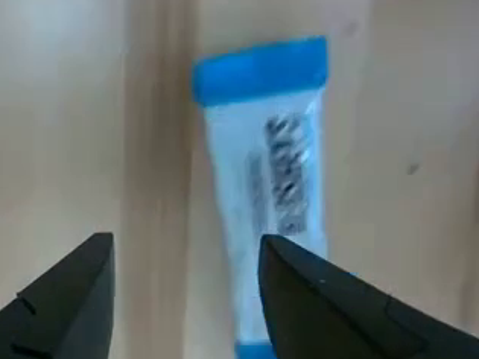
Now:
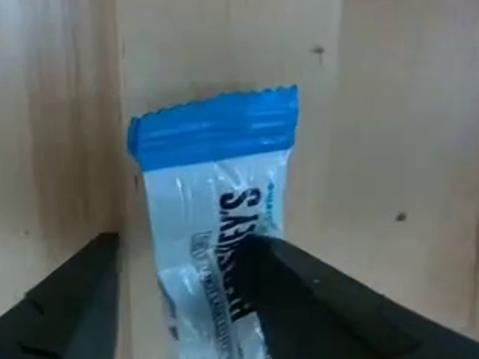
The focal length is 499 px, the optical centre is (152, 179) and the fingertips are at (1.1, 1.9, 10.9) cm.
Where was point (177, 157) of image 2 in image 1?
[231, 95]
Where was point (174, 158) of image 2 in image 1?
[229, 96]
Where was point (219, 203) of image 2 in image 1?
[266, 131]
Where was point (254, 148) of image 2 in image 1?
[294, 87]
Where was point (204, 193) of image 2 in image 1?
[254, 126]
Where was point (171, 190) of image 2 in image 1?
[227, 125]
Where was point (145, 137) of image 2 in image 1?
[206, 80]
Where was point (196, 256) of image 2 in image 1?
[247, 175]
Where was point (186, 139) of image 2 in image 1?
[239, 81]
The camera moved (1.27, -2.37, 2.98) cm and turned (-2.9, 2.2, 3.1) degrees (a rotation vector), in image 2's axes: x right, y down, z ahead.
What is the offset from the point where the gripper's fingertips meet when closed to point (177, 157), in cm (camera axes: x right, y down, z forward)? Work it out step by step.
In image 1: (231, 95)
Lens distortion: small
With the camera's turn undone = (231, 95) rotated by (2.9, -2.2, -3.1) degrees = (207, 66)
Shift in y = 66 - 157 = -91 px
Pixels from centre = 66 - 179 = -113 px
Depth = (focal length · move down - pixels from centre · move ahead) / shift = (499 · (-2.37) - (-113) · 2.98) / (-91) = (-1182.63 - (-336.74)) / (-91) = -845.89 / (-91) = 9.3 cm
Right of the camera = (x - centre x) · depth / focal length = (177 - 152) · 9.3 / 499 = 0.5 cm
Down from the camera = (y - centre y) · depth / focal length = (157 - 179) · 9.3 / 499 = -0.4 cm
Offset = (right, down, depth) - fingertips = (0.5, -0.4, 9.3) - (1.1, 1.9, 10.9) = (-0.6, -2.3, -1.6) cm
Between the fingers? no
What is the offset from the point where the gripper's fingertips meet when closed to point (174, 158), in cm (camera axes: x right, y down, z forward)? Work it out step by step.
In image 1: (229, 96)
Lens distortion: small
With the camera's turn undone = (229, 96) rotated by (2.9, -2.2, -3.1) degrees = (205, 67)
Shift in y = 67 - 158 = -91 px
Pixels from centre = 67 - 179 = -112 px
Depth = (focal length · move down - pixels from centre · move ahead) / shift = (499 · (-2.37) - (-112) · 2.98) / (-91) = (-1182.63 - (-333.76)) / (-91) = -848.87 / (-91) = 9.3 cm
Right of the camera = (x - centre x) · depth / focal length = (174 - 152) · 9.3 / 499 = 0.4 cm
Down from the camera = (y - centre y) · depth / focal length = (158 - 179) · 9.3 / 499 = -0.4 cm
Offset = (right, down, depth) - fingertips = (0.4, -0.4, 9.3) - (1.1, 1.9, 10.9) = (-0.7, -2.3, -1.6) cm
Between the fingers? no
